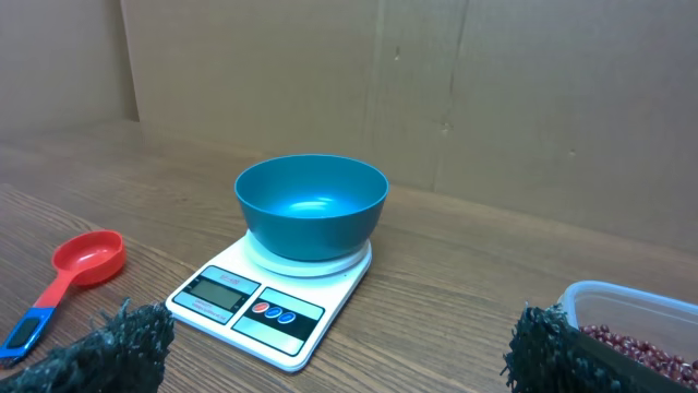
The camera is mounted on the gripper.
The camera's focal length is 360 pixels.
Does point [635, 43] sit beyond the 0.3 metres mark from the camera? yes
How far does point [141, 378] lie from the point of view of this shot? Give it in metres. roughly 0.083 metres
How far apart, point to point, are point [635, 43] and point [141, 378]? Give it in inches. roughly 23.8 inches
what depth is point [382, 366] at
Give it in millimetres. roughly 301 millimetres
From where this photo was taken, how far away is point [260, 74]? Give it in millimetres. roughly 727 millimetres
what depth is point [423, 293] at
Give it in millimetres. roughly 389 millimetres
